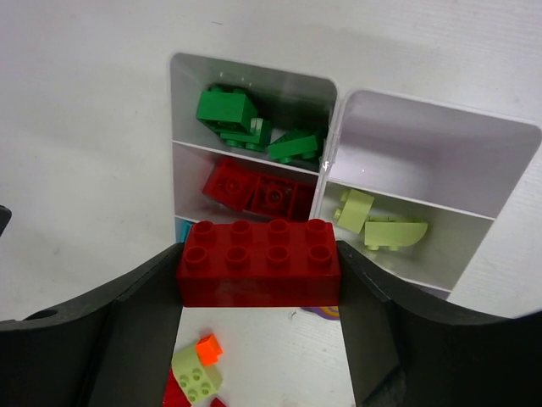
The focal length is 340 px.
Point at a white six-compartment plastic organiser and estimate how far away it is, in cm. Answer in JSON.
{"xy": [445, 165], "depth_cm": 26.9}
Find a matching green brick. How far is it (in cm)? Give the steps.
Location: (200, 381)
Opposite edges: (178, 382), (207, 366)
Span in the image = sqrt((207 - 178)^2 + (382 - 366)^2) = 33 px
True span: about 3.2 cm
Depth = focal length * true span / span in the image = 340 * 3.2 / 33 = 33.0 cm
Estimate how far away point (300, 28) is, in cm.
29.4
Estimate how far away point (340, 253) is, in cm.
13.0
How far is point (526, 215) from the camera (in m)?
0.278
